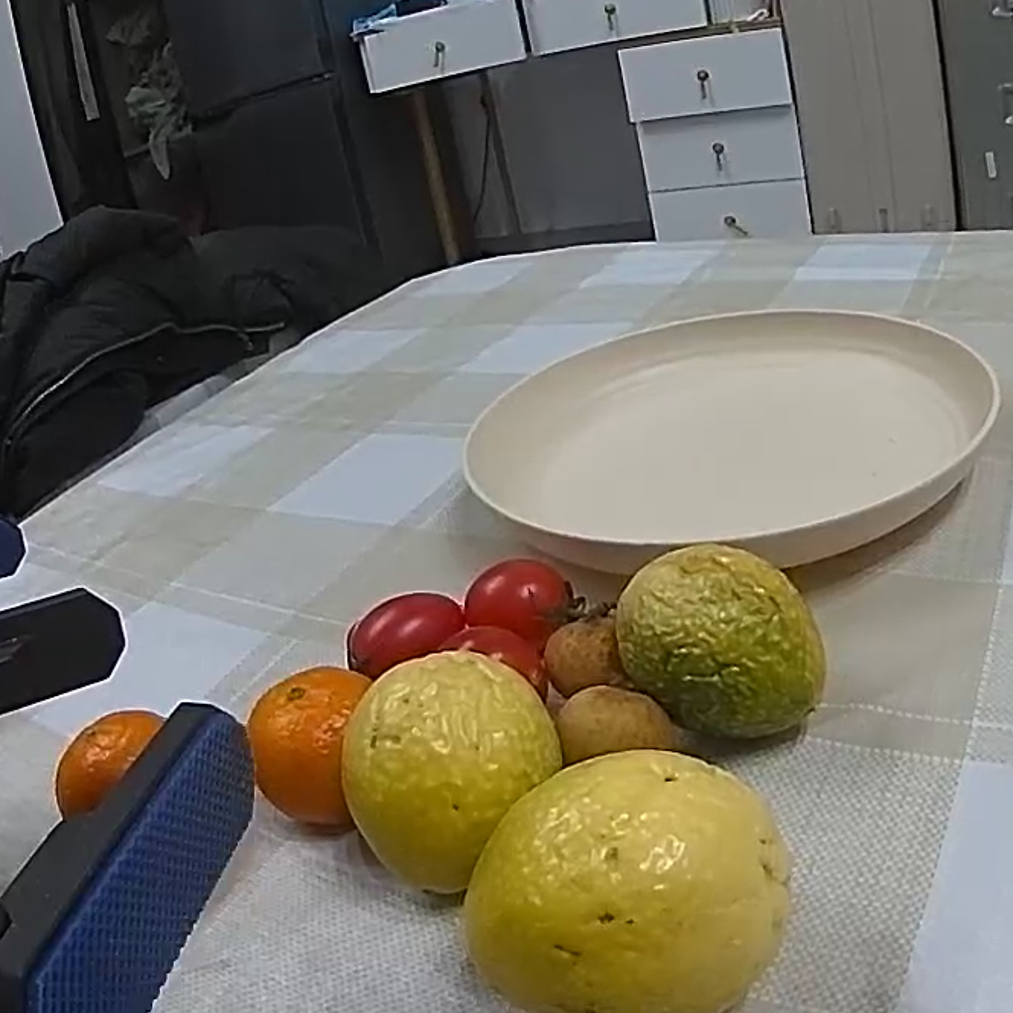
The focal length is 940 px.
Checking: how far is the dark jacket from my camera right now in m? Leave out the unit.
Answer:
0.792
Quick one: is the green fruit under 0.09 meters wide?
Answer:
Yes.
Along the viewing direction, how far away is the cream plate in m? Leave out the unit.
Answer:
0.386
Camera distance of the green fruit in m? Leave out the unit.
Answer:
0.212
